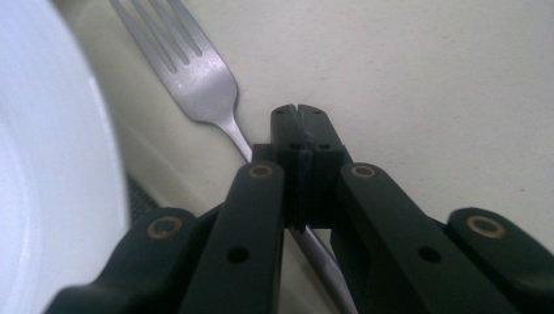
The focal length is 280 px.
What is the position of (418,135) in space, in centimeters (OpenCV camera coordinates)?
(5.5, -0.9, 11.0)

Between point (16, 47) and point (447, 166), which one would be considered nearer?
point (16, 47)

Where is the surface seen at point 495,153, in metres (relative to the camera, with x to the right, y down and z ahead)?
(0.087, -0.001, 0.111)

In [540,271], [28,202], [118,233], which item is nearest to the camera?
[540,271]

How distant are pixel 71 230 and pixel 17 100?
0.041m

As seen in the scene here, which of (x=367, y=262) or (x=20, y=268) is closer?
(x=367, y=262)

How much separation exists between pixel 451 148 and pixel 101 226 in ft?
0.407

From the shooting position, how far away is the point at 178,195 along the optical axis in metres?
0.103

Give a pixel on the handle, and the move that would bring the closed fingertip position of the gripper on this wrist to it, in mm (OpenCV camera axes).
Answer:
(320, 262), offset (11, 42, -6)

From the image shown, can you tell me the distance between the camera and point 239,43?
10.8 centimetres

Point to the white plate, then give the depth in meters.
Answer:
(46, 172), 0.083 meters

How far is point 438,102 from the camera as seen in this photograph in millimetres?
111

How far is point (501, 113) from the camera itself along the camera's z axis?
0.367 feet

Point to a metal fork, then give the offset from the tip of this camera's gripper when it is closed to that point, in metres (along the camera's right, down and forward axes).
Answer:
(197, 72), offset (-0.034, -0.027, -0.001)

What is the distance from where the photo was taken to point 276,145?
0.273ft

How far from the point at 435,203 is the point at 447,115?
35 millimetres

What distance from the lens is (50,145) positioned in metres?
0.082

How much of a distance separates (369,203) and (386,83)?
62 mm

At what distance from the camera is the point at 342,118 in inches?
4.29

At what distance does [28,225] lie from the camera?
0.100 m
